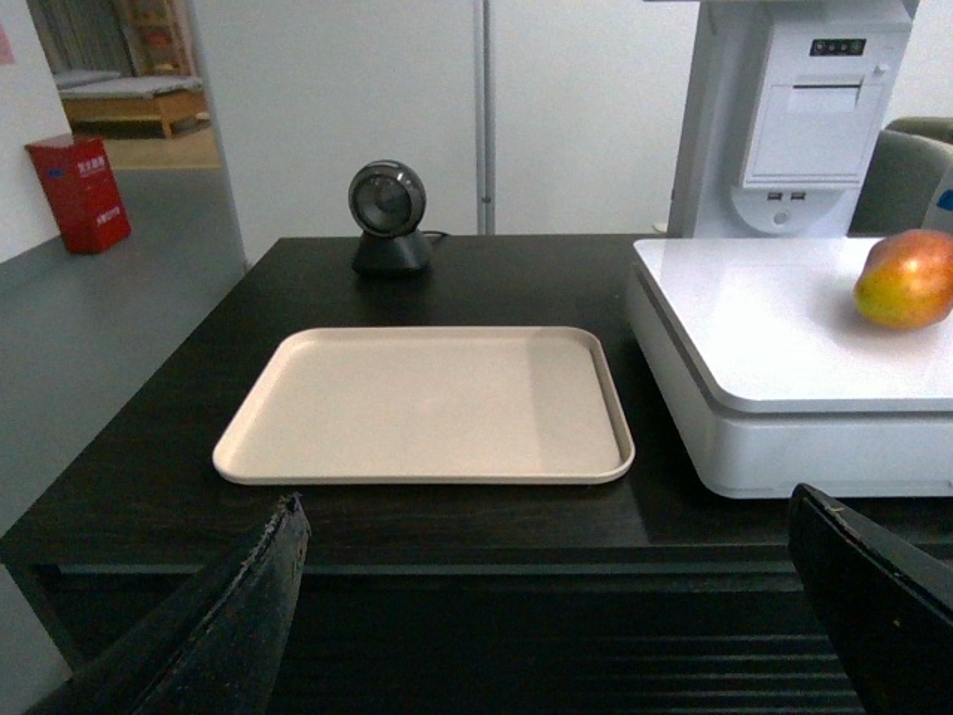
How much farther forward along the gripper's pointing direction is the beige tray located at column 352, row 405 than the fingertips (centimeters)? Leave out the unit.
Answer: 33.7
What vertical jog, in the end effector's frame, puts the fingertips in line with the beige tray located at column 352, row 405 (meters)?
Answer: down: 0.207
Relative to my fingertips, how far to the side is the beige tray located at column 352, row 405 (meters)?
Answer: left: 0.122
